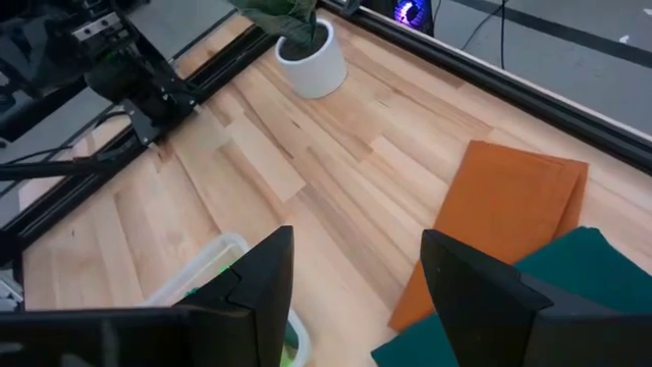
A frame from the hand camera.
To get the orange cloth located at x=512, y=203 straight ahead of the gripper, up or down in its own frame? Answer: Down.
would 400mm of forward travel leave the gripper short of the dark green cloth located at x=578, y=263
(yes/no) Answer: No.
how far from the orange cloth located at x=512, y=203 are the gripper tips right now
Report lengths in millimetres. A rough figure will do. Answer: Approximately 297mm.
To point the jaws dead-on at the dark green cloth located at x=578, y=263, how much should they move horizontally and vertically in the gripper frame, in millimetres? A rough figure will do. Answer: Right: 213mm, then down: 108mm.
